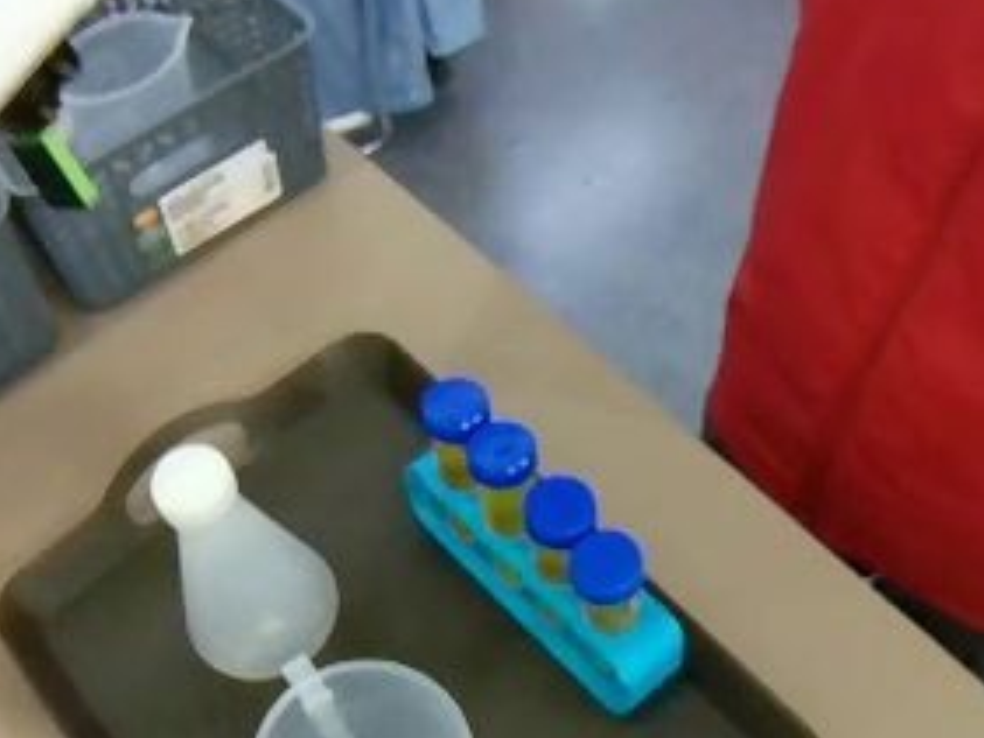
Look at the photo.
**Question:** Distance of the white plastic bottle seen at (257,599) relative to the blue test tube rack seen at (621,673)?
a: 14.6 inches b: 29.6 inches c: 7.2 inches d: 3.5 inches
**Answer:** c: 7.2 inches

